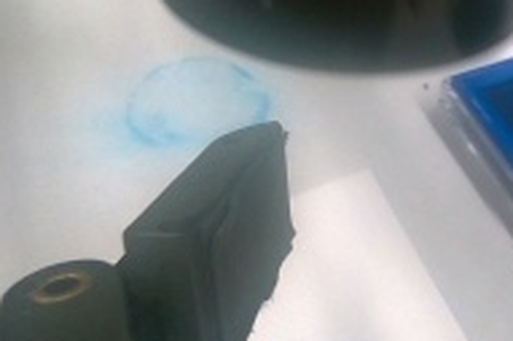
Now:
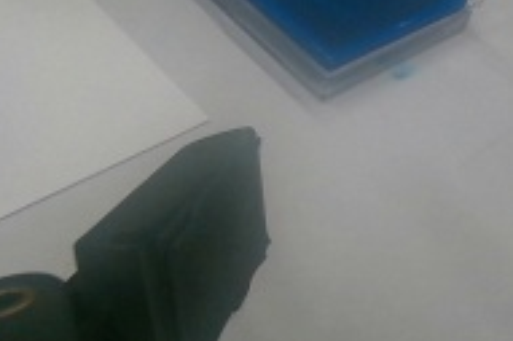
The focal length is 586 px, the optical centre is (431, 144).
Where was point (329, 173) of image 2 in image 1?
out of view
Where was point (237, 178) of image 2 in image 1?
on the gripper
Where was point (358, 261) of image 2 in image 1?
out of view
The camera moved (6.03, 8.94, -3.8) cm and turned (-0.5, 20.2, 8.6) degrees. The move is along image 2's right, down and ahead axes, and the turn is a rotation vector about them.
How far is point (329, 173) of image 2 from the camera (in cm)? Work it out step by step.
Same point in image 1: out of view, so can't triangulate
Depth ≈ 19.0 cm
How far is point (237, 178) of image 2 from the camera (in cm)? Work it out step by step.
Same point in image 1: it moves with the camera, so can't triangulate
Depth ≈ 8.4 cm
